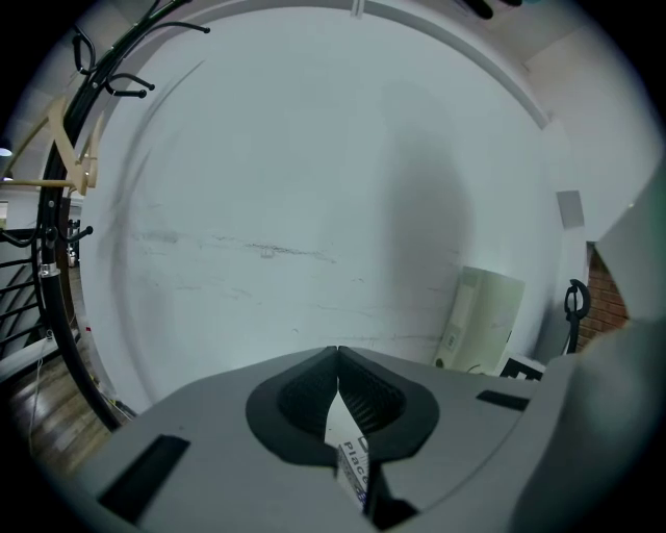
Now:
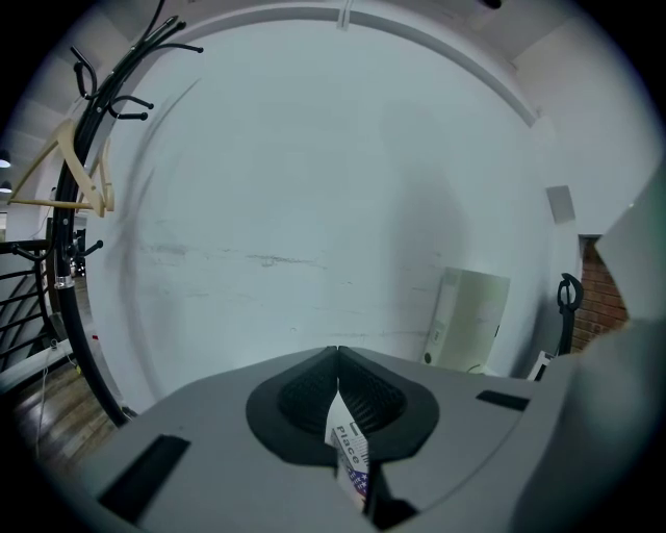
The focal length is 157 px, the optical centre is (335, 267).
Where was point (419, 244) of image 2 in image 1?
[437, 239]
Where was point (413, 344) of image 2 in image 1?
[424, 349]
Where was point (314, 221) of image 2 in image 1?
[323, 207]
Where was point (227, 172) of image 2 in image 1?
[226, 152]
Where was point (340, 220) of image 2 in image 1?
[352, 207]
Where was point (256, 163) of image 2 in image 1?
[259, 143]
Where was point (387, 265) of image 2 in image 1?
[402, 262]
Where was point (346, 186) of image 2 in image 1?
[359, 171]
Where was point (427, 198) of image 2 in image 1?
[446, 190]
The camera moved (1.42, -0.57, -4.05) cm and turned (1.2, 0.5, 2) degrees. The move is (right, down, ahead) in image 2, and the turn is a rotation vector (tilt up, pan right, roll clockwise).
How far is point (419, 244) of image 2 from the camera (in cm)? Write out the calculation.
Same point in image 1: (437, 239)
Lens distortion: too large to triangulate
Depth by eye ≈ 33.8 cm
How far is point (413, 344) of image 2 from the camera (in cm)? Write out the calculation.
Same point in image 1: (424, 349)
Lens distortion: too large to triangulate
Depth by eye ≈ 36.4 cm
